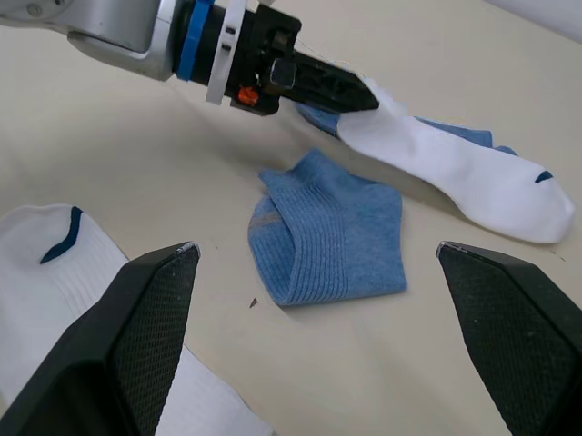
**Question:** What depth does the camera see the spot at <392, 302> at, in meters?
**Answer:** 0.225

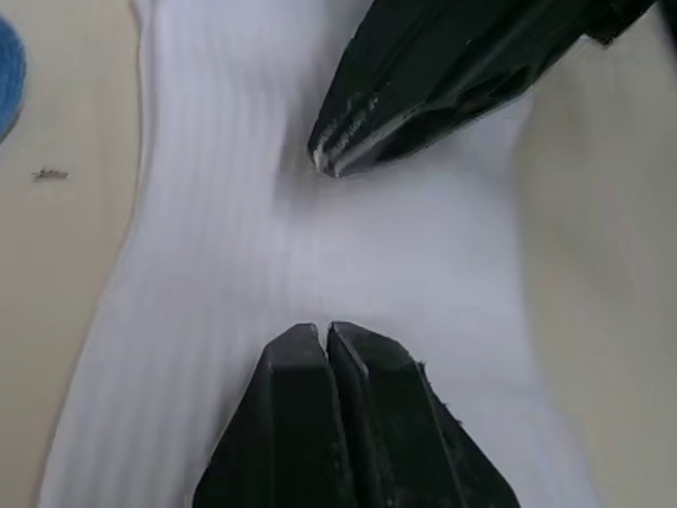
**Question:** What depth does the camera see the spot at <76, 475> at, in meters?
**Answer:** 0.082

